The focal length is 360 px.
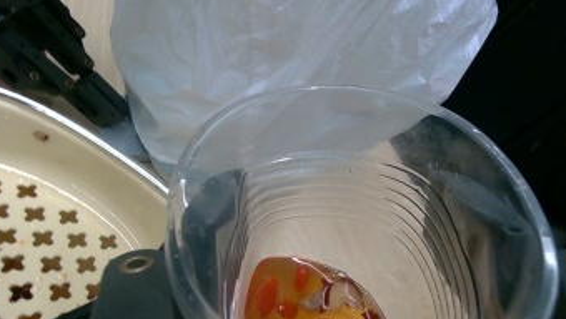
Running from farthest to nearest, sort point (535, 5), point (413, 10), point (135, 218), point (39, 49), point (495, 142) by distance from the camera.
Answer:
1. point (495, 142)
2. point (535, 5)
3. point (39, 49)
4. point (413, 10)
5. point (135, 218)

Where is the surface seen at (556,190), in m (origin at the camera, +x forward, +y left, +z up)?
(1.565, -1.249, -0.140)

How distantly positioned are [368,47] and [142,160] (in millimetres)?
205

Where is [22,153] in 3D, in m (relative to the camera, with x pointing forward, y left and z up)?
(0.150, 0.104, 0.002)

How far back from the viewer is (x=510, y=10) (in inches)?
49.93

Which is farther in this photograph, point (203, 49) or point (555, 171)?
point (555, 171)

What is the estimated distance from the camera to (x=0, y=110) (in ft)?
0.47

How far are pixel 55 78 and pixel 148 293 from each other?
24.5 cm

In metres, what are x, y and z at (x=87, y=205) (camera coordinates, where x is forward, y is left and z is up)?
(0.156, 0.082, -0.019)

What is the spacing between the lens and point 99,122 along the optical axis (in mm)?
292

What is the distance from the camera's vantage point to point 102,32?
0.39 meters

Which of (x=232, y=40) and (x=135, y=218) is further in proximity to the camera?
(x=232, y=40)

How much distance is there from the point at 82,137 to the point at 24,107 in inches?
0.89

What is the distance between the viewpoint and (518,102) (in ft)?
4.43

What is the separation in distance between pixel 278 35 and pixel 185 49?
2.33 inches

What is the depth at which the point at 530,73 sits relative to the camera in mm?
1293

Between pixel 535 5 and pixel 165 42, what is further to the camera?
pixel 535 5

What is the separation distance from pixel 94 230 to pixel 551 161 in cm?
177.5

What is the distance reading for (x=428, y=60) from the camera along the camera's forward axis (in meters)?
0.22

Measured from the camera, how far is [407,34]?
19.8 centimetres

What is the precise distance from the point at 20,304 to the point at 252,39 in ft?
0.51

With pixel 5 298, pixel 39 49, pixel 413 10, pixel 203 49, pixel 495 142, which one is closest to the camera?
pixel 5 298

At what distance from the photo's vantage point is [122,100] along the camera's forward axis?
0.29 m
